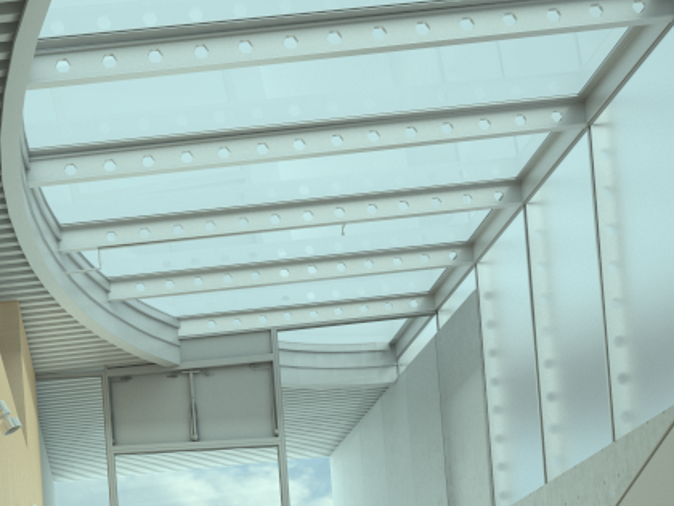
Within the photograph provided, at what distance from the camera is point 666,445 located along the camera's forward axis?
20.7ft

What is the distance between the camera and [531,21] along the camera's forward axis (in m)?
10.3

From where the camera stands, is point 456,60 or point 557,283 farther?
point 557,283

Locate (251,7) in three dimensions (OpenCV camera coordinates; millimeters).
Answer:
(-572, -1484, 9690)

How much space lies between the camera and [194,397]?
52.8 feet

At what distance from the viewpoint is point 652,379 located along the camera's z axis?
34.5ft

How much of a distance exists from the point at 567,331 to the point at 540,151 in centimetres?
165

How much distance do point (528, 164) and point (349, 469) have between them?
4417 millimetres

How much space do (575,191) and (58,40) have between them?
4725 millimetres

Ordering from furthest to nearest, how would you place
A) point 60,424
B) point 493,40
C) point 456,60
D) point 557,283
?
point 60,424, point 557,283, point 456,60, point 493,40

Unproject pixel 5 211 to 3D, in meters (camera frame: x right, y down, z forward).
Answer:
(-2.54, -0.32, 10.94)

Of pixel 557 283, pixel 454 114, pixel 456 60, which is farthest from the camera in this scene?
pixel 557 283

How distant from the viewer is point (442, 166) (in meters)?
13.0

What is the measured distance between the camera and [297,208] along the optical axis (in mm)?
13287

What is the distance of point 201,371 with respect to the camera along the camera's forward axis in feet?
53.2

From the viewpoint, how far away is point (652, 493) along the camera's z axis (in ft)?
21.1

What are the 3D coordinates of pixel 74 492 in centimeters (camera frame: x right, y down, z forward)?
(-297, 259, 1544)

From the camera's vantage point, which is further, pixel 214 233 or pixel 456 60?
pixel 214 233

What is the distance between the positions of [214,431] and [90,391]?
1494 millimetres

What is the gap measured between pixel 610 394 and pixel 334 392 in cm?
547

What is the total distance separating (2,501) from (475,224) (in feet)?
24.1

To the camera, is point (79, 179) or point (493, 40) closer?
point (493, 40)

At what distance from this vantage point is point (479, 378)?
14.9 meters
